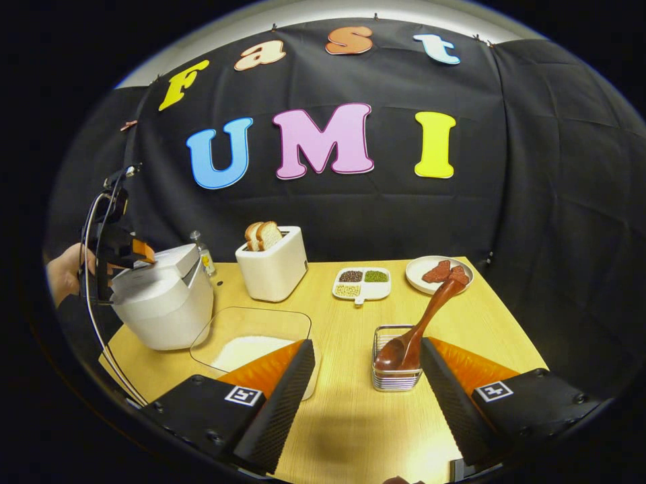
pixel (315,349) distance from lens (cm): 38.6
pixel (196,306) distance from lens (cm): 42.1
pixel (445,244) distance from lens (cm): 80.5
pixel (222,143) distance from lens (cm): 71.2
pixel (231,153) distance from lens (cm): 72.8
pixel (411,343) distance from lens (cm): 25.6
